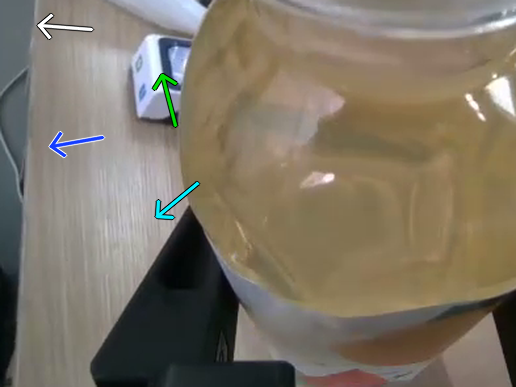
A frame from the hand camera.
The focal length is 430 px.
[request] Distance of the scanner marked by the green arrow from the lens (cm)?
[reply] ~50.1 centimetres.
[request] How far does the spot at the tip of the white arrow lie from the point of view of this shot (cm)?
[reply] ~51.9 centimetres.
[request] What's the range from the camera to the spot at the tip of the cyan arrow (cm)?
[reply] ~47.5 centimetres.
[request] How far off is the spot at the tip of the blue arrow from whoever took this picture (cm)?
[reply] ~45.9 centimetres.
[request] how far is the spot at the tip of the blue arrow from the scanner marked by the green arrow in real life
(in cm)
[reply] ~13.7 centimetres.
